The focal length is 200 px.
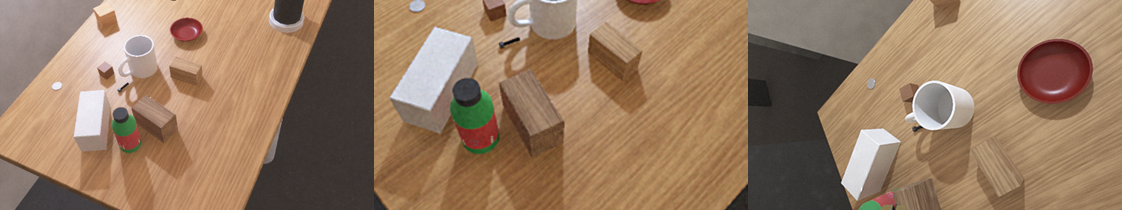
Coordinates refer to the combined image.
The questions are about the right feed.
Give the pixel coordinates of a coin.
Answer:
[871,83]

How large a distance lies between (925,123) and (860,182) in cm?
18.5

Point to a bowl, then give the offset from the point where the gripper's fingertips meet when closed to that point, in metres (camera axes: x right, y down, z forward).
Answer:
(1055,71), offset (0.189, -0.108, 0.161)

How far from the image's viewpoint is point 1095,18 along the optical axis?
0.266 m

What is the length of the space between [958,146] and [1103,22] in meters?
0.264

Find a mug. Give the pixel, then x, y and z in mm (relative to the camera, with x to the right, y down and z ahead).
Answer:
(940, 106), at (10, 3, 370)

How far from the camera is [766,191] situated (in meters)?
0.529

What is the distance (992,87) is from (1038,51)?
82mm

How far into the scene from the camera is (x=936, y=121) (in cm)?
34.6

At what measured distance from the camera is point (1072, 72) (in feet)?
0.892

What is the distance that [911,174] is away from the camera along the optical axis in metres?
0.398

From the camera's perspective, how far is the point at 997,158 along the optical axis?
10.91 inches

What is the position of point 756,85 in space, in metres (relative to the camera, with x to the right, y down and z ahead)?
(-1.959, -0.215, 2.247)

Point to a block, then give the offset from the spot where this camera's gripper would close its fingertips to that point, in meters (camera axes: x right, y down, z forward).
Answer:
[997, 166], offset (0.108, 0.022, 0.155)

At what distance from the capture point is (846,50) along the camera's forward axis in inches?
31.62

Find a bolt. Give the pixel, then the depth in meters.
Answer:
(916, 128), 0.390 meters

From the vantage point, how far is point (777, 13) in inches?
22.56

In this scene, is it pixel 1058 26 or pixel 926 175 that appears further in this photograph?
pixel 926 175

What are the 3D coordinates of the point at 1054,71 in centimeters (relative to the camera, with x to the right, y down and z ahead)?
(16.5, -4.6, 28.3)

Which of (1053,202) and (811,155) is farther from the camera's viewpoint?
(811,155)

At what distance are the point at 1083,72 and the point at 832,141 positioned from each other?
21.29 inches

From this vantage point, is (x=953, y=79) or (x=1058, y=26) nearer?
(x=1058, y=26)
